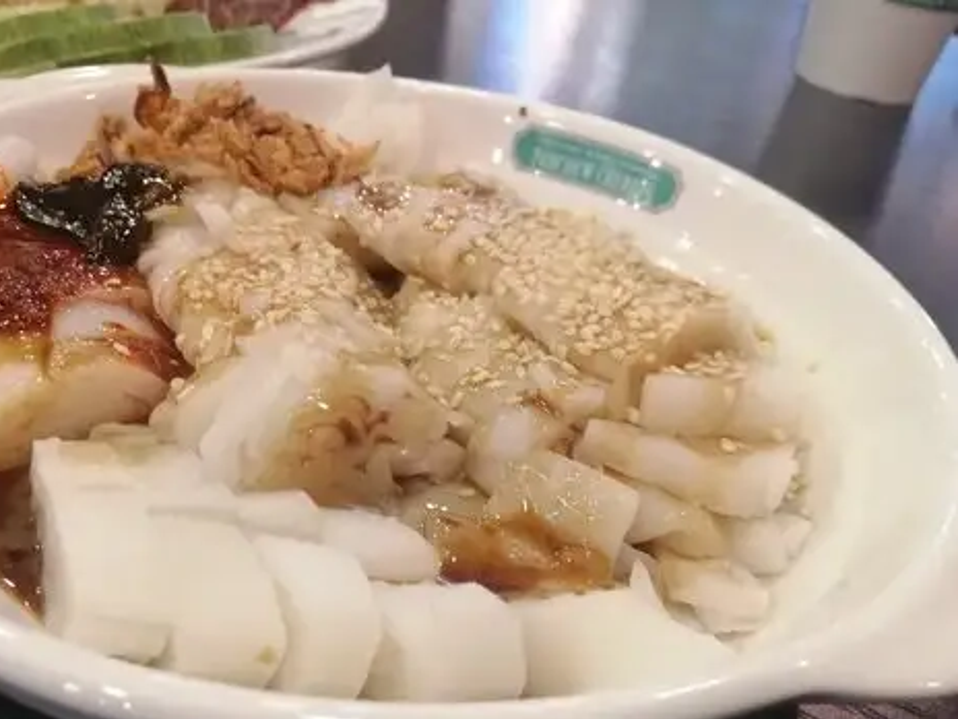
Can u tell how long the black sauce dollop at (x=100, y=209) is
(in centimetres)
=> 3.0cm
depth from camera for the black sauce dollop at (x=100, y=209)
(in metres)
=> 0.370m
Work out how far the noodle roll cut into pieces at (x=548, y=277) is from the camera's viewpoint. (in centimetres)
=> 36.0cm
